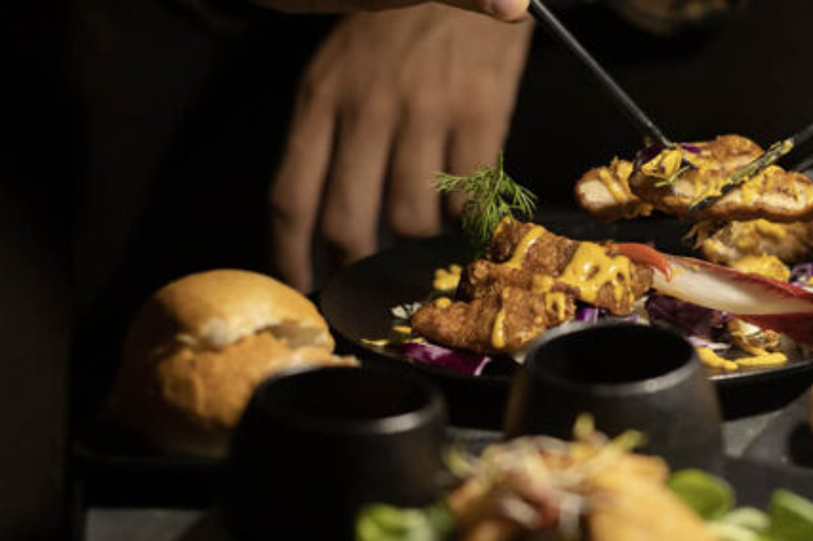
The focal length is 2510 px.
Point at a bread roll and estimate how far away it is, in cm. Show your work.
Location: (212, 357)
Endpoints: (115, 420), (303, 296)
Size in the image = √((303 - 115)² + (420 - 296)²) = 225 px
True size ≈ 7.3 cm
Distance = focal length · true size / size in the image = 2510 · 7.3 / 225 = 81.4 cm
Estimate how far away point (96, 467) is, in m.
0.807
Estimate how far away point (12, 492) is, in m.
1.051
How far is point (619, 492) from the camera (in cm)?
67.4
